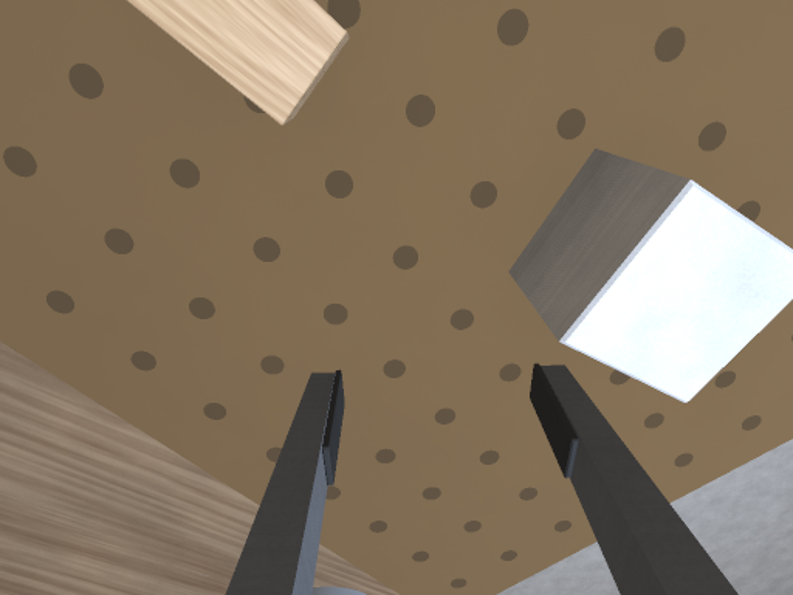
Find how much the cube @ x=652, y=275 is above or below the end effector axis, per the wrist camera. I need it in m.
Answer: 0.017 meters up
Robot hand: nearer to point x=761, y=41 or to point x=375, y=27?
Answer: point x=375, y=27
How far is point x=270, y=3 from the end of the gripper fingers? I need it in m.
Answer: 0.118 meters
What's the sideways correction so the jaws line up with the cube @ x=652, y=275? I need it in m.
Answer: 0.069 meters right
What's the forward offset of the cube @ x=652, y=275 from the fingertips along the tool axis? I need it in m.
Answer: 0.031 meters
